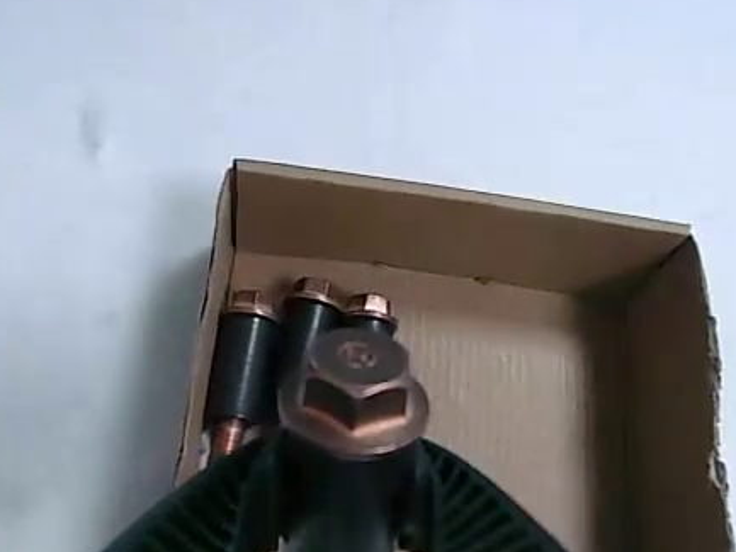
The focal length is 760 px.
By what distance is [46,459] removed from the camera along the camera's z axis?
23.4cm

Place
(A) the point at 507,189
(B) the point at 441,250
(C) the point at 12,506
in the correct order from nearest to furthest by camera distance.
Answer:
(C) the point at 12,506
(B) the point at 441,250
(A) the point at 507,189

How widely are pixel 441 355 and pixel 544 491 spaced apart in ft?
0.19

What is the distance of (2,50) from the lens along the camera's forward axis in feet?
0.99

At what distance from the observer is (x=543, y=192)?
309 millimetres

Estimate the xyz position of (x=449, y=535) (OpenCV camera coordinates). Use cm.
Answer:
(1.1, 3.5, 10.2)

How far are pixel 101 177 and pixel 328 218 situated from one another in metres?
0.09

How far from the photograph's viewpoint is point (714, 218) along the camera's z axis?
1.040 ft

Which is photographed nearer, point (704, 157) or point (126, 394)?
point (126, 394)

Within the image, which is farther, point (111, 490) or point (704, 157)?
point (704, 157)

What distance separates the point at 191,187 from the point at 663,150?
0.643 ft

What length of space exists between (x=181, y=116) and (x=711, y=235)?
21.6cm

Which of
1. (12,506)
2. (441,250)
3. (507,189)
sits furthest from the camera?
(507,189)

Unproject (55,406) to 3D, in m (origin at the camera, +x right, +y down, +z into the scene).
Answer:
(-0.099, 0.041, 0.242)

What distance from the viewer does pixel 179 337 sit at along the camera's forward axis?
258mm

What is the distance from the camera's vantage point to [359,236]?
0.861ft

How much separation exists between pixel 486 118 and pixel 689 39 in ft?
0.37

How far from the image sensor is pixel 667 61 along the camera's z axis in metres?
0.35

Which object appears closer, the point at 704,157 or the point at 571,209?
the point at 571,209

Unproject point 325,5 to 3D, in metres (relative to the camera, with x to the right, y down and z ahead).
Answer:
(-0.018, -0.114, 0.335)

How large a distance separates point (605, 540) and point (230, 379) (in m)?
0.13

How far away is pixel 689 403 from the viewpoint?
9.19 inches

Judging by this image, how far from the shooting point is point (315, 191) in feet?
0.79
